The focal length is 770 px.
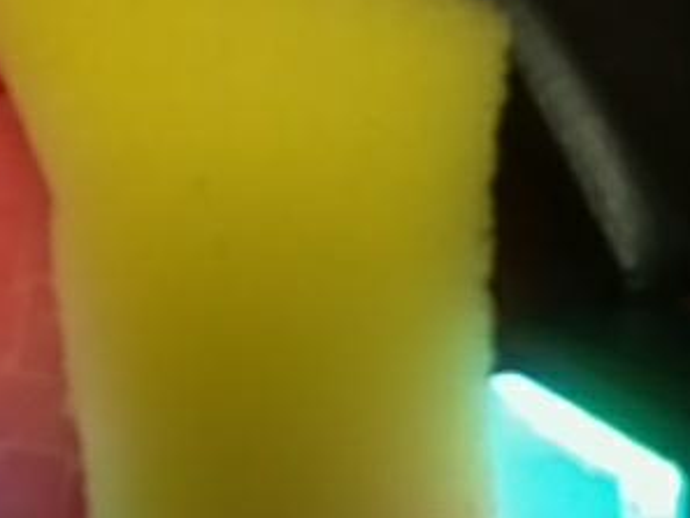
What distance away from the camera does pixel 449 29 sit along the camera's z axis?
6.3 cm

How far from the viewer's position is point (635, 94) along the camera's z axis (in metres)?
0.066

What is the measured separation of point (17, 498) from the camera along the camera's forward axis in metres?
0.070

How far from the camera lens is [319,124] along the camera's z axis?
0.057m

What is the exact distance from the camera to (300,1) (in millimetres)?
59

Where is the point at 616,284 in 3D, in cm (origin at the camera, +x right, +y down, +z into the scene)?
(2.1, 0.2, 6.5)

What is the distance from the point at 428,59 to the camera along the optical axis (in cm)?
6.2

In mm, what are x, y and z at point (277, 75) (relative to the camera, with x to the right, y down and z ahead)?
(-5, -14, 57)

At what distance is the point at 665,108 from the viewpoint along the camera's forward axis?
67 mm

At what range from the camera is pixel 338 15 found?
0.060m

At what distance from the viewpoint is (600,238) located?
0.211ft

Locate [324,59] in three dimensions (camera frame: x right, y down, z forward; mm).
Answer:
(-1, -15, 59)
